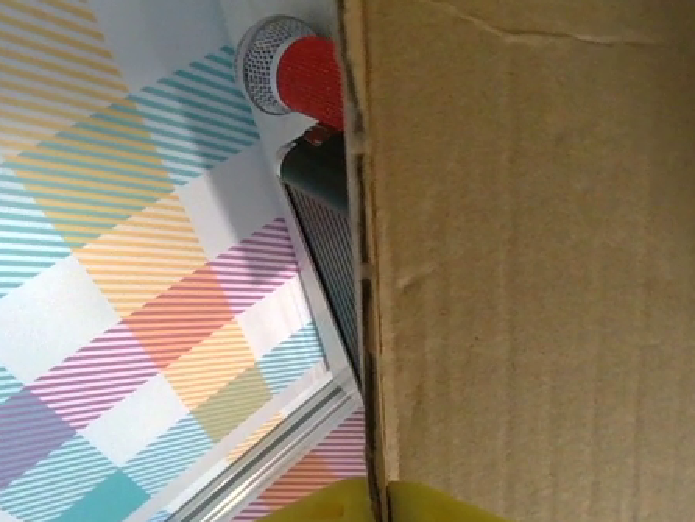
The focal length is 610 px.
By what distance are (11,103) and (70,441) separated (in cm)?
31.8

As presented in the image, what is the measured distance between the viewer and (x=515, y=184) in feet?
0.451

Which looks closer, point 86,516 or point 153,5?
point 153,5

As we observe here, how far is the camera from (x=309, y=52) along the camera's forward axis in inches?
11.89

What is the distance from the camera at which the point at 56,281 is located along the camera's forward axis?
0.454 metres

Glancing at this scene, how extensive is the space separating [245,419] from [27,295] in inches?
13.71

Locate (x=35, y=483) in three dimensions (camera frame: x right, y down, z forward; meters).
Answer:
(-0.280, 0.200, 0.550)

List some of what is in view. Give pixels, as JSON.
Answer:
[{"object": "cardboard wall", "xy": [613, 251]}]

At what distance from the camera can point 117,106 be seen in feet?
1.345

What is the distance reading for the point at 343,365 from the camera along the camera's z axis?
725 millimetres

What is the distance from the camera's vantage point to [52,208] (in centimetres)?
41.9

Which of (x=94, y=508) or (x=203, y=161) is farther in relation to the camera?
(x=94, y=508)

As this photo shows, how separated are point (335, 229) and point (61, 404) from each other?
347 mm

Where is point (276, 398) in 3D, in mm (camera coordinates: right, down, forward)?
(-86, 169, 750)

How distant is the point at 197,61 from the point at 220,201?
4.85 inches

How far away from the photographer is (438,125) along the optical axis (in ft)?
0.442

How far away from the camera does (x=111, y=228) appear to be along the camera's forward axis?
460 millimetres

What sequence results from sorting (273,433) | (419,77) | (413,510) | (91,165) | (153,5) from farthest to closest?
(273,433)
(91,165)
(153,5)
(419,77)
(413,510)
